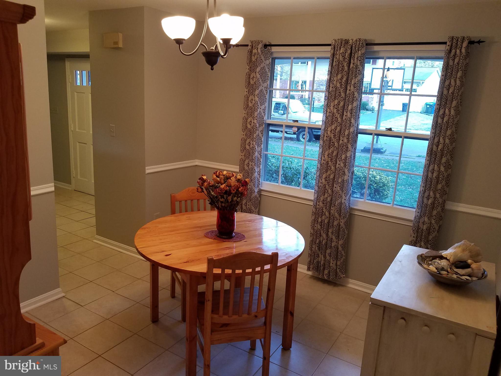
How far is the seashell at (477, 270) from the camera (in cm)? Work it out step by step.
Endpoints: (478, 262), (478, 278)
Physical size ~ 7.3 cm
Size in the image = 278 - 262 = 16 px
Focal length ~ 380 px
Distance from the camera = focal length * physical size / size in the image = 380 * 7.3 / 16 = 173.4 cm
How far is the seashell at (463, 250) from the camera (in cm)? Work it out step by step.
Endpoints: (440, 252), (481, 250)
Physical size ~ 21.3 cm
Size in the image = sqrt((481 - 440)**2 + (252 - 250)**2) = 41 px
Distance from the camera = focal length * physical size / size in the image = 380 * 21.3 / 41 = 197.4 cm
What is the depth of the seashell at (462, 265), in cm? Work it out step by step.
Endpoints: (452, 265), (471, 265)
Physical size ~ 8.4 cm
Size in the image = 471 - 452 = 19 px
Distance from the camera = focal length * physical size / size in the image = 380 * 8.4 / 19 = 168.0 cm
